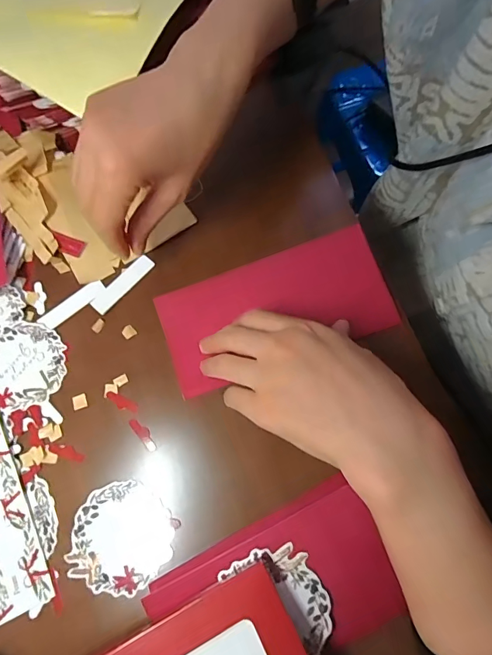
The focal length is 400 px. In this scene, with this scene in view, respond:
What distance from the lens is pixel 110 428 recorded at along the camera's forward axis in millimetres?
296

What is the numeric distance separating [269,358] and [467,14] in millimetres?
282

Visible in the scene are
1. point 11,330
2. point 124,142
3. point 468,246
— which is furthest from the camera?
point 11,330

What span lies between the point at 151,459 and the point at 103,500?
0.042m

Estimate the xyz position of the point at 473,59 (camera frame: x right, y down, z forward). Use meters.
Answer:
(0.158, -0.187, 0.280)

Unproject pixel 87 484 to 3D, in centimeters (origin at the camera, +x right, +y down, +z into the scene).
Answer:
(-11.2, 11.1, 28.4)

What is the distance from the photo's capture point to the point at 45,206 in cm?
34.6

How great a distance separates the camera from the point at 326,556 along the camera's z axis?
0.783ft

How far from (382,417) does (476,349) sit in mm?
162

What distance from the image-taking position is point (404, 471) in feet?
0.578

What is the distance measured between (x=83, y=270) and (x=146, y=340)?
84 millimetres

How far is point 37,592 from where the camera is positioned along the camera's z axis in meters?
0.264

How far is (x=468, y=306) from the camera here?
0.294m

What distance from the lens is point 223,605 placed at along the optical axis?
0.226m

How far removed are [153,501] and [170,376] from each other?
3.47 inches

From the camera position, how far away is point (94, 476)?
28.6cm

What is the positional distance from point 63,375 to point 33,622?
16.1cm

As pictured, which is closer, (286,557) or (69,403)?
(286,557)

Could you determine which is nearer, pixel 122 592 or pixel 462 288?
pixel 122 592

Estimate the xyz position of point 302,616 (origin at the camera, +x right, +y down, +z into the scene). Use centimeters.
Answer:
(3.3, 16.8, 23.4)

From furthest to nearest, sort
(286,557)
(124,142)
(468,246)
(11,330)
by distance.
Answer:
1. (11,330)
2. (468,246)
3. (286,557)
4. (124,142)

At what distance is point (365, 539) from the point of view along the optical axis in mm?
239
